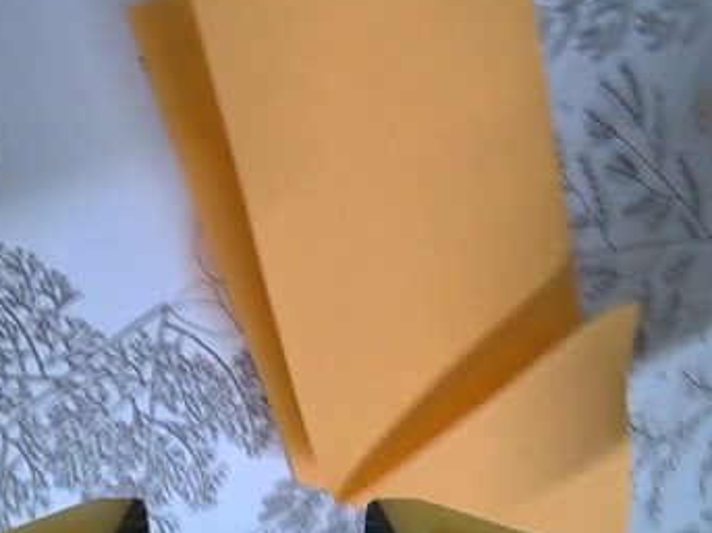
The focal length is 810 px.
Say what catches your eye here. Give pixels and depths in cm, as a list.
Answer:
- paper (380,198): 16.8 cm

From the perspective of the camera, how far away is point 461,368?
19.3 centimetres

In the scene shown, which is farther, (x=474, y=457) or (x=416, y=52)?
(x=474, y=457)

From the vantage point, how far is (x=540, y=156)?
205 millimetres

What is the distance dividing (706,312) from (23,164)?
0.23 metres

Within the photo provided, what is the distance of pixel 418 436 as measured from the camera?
0.19m

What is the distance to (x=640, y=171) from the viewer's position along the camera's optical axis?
0.805 feet

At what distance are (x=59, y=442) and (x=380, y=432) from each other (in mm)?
69

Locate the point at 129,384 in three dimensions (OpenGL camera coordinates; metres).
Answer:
(-0.042, -0.022, -0.148)

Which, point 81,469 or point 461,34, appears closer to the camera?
point 81,469

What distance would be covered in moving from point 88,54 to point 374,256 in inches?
2.75

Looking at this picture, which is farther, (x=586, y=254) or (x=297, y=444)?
(x=586, y=254)

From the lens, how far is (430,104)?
0.569ft

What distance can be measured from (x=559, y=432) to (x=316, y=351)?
80 millimetres

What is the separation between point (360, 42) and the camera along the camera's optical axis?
157 mm

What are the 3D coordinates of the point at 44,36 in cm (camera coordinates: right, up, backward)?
(-5.2, 3.9, -12.8)

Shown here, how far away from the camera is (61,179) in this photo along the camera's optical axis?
5.26 inches

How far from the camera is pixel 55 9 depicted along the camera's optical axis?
0.13 metres
